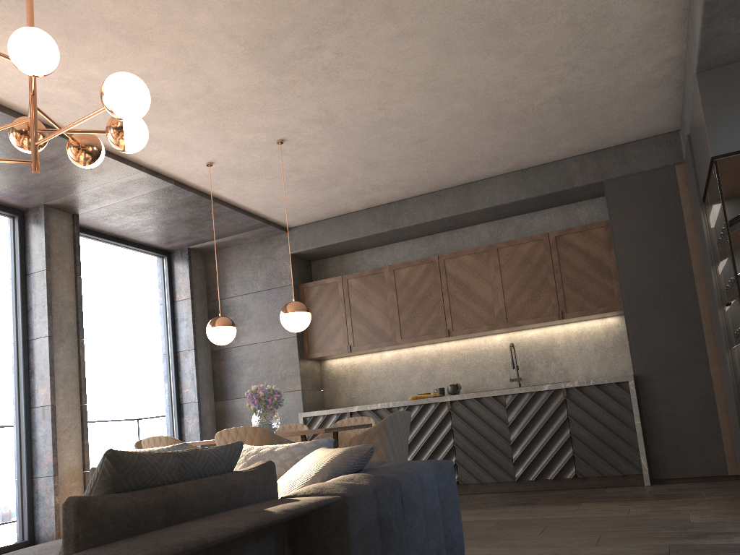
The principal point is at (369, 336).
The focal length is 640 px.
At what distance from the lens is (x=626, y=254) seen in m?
5.74

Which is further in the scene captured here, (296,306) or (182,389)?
(182,389)

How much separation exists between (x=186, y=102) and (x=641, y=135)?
3.92 metres

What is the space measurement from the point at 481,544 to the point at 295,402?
3.64 metres

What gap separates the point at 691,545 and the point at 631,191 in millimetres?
3551

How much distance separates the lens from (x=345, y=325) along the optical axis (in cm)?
704

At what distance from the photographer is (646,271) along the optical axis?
5657 mm

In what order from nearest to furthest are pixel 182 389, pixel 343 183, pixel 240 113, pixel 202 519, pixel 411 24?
pixel 202 519 < pixel 411 24 < pixel 240 113 < pixel 343 183 < pixel 182 389

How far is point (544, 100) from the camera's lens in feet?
15.9

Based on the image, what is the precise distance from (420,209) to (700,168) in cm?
274

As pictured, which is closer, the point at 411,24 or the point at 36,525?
the point at 411,24

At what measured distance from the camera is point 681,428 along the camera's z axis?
5445 mm

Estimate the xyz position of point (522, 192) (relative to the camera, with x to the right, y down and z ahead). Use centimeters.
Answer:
(148, -139, 619)

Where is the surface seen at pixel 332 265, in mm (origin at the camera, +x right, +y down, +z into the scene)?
(-441, -835, 7562)

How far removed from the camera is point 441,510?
2710mm

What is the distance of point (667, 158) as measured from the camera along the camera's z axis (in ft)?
18.6

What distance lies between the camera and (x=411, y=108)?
4.76 meters

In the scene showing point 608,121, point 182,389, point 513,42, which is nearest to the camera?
point 513,42

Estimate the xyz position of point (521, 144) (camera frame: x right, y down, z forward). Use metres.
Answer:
(1.33, -1.69, 5.62)

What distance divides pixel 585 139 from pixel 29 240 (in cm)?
506

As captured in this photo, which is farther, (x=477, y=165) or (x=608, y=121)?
(x=477, y=165)

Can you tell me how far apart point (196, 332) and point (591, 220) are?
14.7ft

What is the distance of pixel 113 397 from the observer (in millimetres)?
6507
